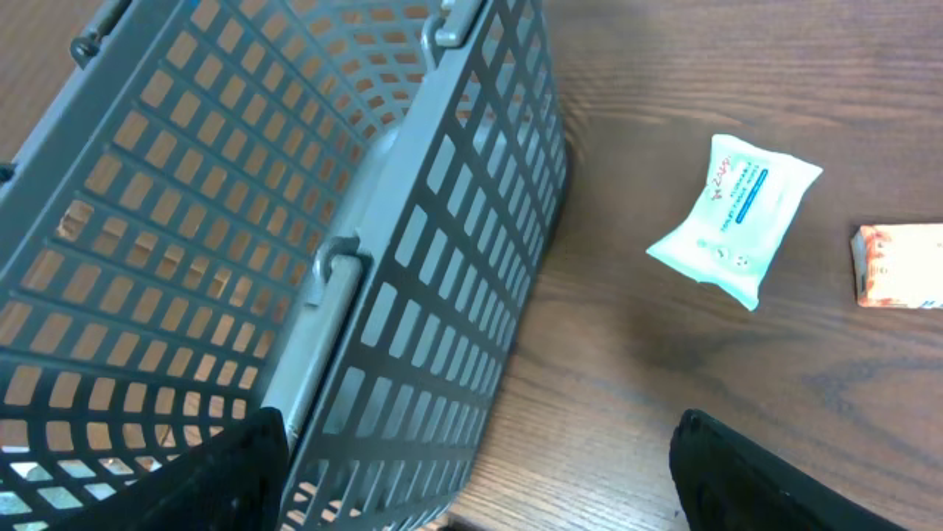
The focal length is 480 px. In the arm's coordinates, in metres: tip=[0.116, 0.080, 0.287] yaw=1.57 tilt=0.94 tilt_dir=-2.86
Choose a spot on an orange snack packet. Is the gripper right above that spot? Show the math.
Orange snack packet: pixel (895, 250)
Spot straight below the gripper: (618, 475)
Gap right in the picture: about 0.199 m
Gap up in the picture: about 0.136 m
Picture right, in the arm's axes = (cos(yaw), sin(yaw)) = (cos(1.57), sin(1.57)) = (0.001, 1.000)
Picture up, in the arm's axes = (-sin(yaw), cos(yaw)) = (-1.000, 0.001)
Move = gap right * picture right + gap up * picture up = 0.199 * (0.001, 1.000) + 0.136 * (-1.000, 0.001) = (-0.136, 0.199) m
Goal = tip + move = (0.116, 0.080) + (-0.136, 0.199) = (-0.020, 0.279) m
Length of the move = sqrt((-0.136)^2 + 0.199^2) = 0.241 m
Lined up (within 0.02 m)? 0.241 >= 0.02, so no
